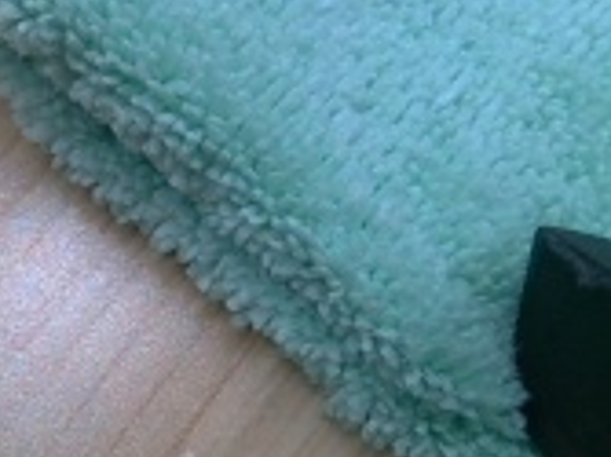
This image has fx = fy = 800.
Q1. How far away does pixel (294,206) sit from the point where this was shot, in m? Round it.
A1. Maybe 0.10 m.

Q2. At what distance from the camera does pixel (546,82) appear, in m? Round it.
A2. That's 0.11 m.

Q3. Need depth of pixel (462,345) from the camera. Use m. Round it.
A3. Somewhere near 0.10 m.

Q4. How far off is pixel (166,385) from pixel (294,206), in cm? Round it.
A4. Roughly 3 cm.

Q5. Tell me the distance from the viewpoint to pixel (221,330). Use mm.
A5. Pixel (221,330) sits about 107 mm away.

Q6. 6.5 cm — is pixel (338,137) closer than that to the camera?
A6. no

